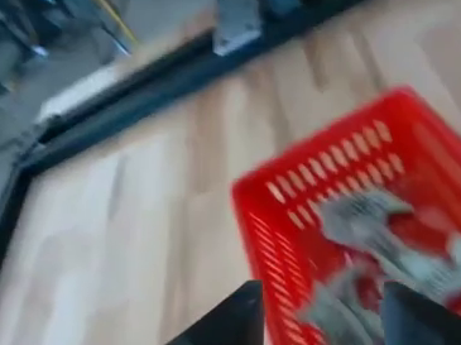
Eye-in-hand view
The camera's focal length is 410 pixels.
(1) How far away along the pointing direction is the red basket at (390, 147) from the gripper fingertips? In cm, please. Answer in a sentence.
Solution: To be level with the red basket at (390, 147), the gripper must still advance 14 centimetres.
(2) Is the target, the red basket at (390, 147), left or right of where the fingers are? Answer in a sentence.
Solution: The red basket at (390, 147) is positioned to the gripper's right.
